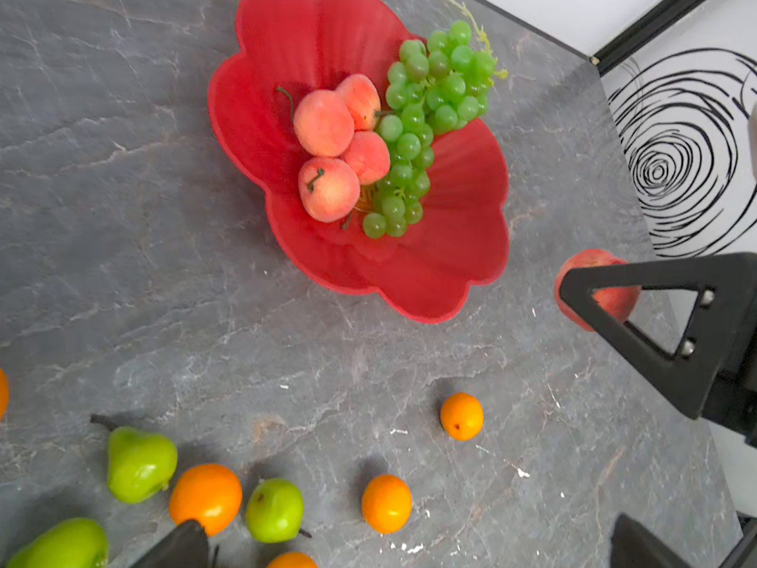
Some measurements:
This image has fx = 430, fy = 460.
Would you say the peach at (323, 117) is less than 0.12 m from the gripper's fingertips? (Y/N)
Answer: N
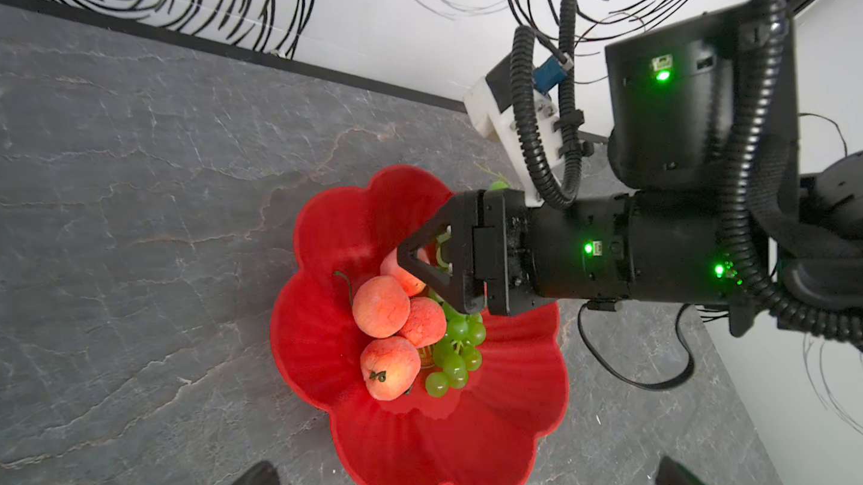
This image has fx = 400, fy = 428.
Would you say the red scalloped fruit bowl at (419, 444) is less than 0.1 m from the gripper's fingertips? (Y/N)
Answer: N
